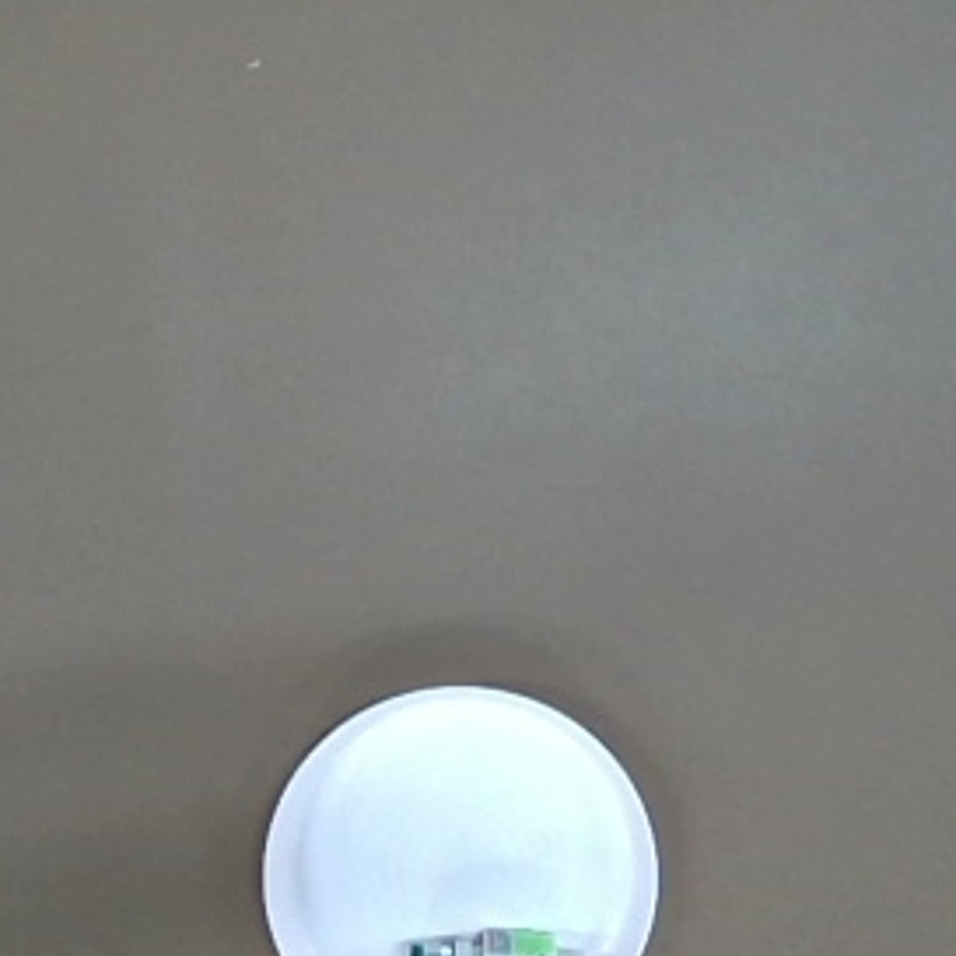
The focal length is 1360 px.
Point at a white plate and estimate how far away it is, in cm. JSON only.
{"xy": [456, 807], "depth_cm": 64.4}
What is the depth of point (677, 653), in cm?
64.2
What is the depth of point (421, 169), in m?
0.622
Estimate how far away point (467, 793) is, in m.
0.644
